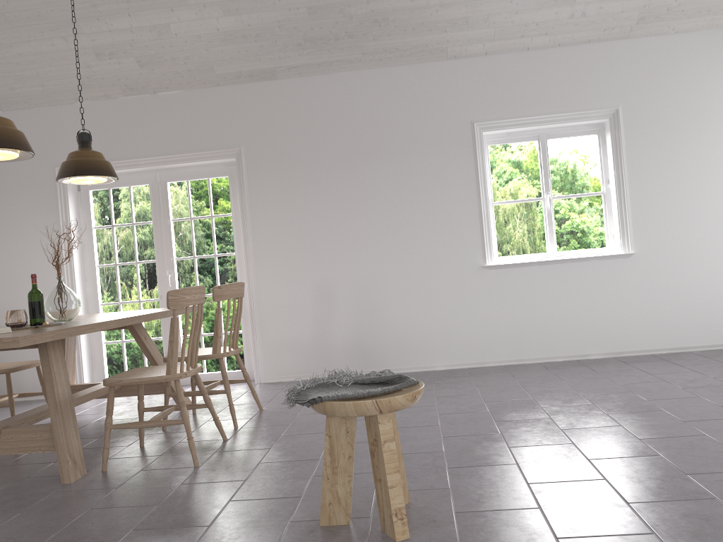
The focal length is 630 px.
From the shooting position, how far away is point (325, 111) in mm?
5447

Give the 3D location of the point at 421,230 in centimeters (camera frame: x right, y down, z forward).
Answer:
(52, -35, 538)

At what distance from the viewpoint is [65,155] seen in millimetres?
5646

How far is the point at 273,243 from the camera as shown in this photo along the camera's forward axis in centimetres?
549

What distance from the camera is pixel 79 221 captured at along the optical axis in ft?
19.1

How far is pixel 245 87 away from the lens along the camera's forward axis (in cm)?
550

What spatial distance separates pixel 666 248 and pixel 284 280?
3.24 m

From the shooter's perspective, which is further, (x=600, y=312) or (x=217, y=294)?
(x=600, y=312)

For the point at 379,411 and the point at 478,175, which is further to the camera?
the point at 478,175

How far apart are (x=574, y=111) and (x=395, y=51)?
1.58 metres

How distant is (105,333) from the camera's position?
19.2ft

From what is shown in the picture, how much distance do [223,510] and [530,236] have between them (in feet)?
12.7

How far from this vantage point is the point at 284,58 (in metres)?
5.30

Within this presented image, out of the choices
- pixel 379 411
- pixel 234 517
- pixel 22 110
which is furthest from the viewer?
pixel 22 110

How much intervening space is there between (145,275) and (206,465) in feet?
10.1

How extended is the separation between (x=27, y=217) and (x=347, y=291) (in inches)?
118

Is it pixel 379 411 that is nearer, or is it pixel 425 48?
pixel 379 411

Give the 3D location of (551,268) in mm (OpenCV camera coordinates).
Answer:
(1608, -21, 5292)

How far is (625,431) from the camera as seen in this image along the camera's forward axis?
3.08 m

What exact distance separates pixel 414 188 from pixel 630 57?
2.10 meters

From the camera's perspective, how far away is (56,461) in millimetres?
3455

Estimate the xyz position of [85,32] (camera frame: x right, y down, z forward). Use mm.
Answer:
(-2232, -1924, 5056)

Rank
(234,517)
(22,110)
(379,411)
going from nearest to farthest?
(379,411)
(234,517)
(22,110)
